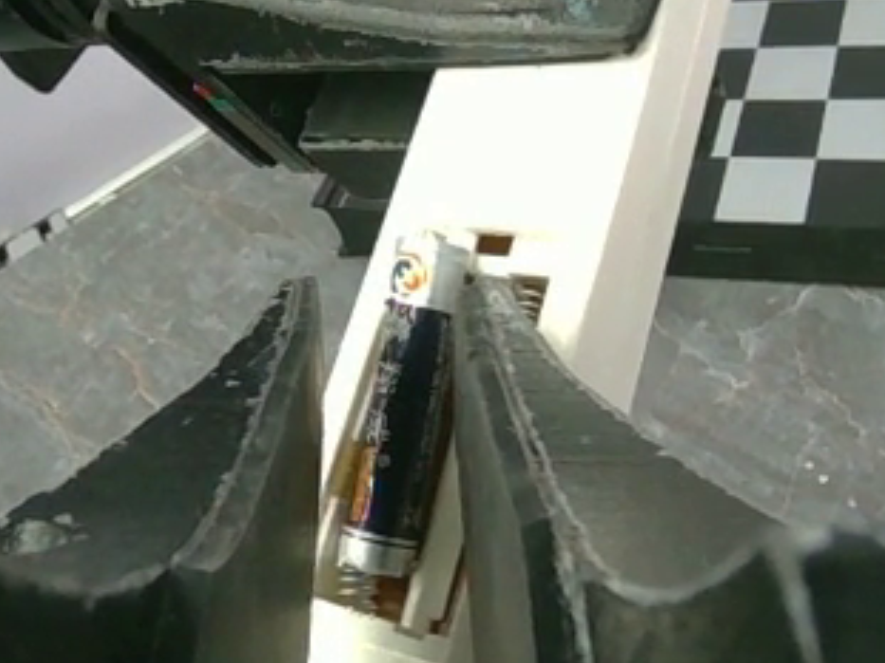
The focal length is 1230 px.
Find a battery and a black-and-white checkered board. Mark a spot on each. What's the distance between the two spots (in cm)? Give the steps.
Battery: pixel (396, 448), depth ≈ 15.0 cm
Black-and-white checkered board: pixel (866, 140), depth ≈ 50.0 cm
Gap across the image ≈ 19.4 cm
Depth gap = 50.0 - 15.0 = 35.0 cm
Distance = √(gap across the image² + depth gap²) = √(19.4² + 35.0²) = 40.0 cm
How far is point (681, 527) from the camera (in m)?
0.076
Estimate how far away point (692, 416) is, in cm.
47.9
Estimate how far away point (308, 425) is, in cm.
11.3
